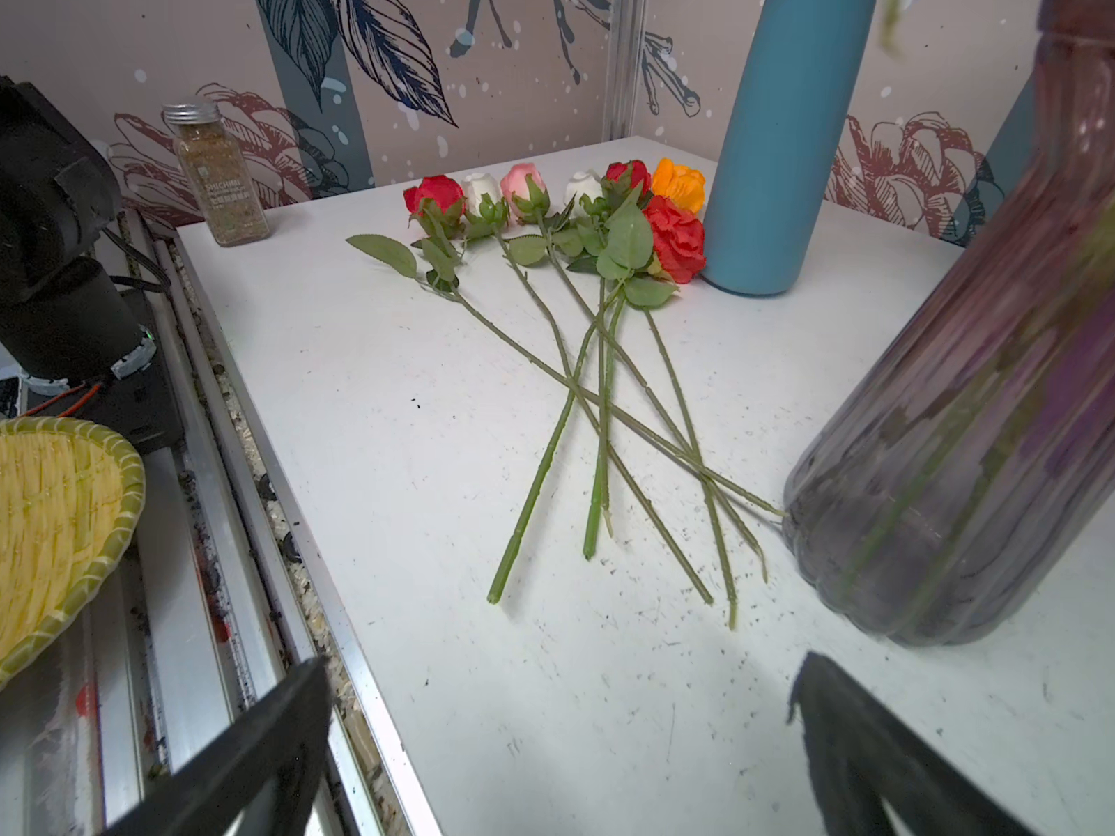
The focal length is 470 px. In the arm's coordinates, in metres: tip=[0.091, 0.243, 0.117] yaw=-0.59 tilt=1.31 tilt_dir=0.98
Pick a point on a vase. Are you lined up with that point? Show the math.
Vase: pixel (799, 76)
Spot straight below the gripper: (556, 811)
Gap right in the picture ≈ 0.169 m
Gap up in the picture ≈ 0.359 m
Picture right, in the arm's axes = (cos(yaw), sin(yaw)) = (cos(-0.59), sin(-0.59)) = (0.831, -0.556)
Picture up, in the arm's axes = (-sin(yaw), cos(yaw)) = (0.556, 0.831)
Move = gap right · picture right + gap up · picture up = 0.169 · (0.831, -0.556) + 0.359 · (0.556, 0.831) = (0.340, 0.204) m
Goal = tip + move = (0.091, 0.243) + (0.340, 0.204) = (0.431, 0.447) m
Length of the move = √(0.340² + 0.204²) = 0.397 m
Lined up (within 0.02 m)? 0.397 ≥ 0.02, so no
